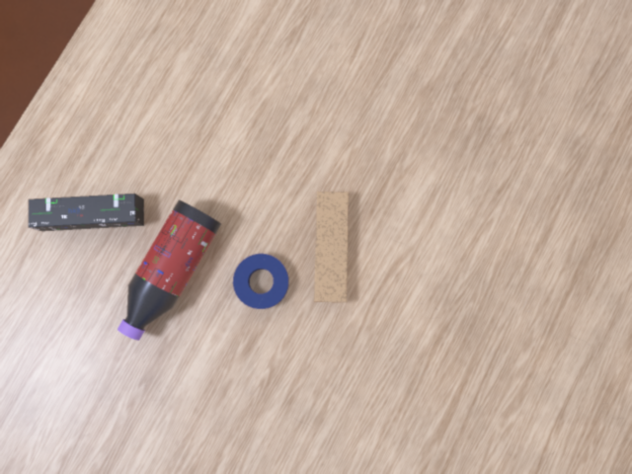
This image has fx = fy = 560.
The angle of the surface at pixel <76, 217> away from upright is 90 degrees.
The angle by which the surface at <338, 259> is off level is 0 degrees.
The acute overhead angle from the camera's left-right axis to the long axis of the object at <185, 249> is 61 degrees.
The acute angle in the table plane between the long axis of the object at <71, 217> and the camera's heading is 87 degrees.
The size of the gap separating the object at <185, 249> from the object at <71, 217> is 1.3 inches.
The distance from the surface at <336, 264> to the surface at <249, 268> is 4.3 inches.
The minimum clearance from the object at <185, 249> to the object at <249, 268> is 1.7 inches.
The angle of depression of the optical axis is 83 degrees.
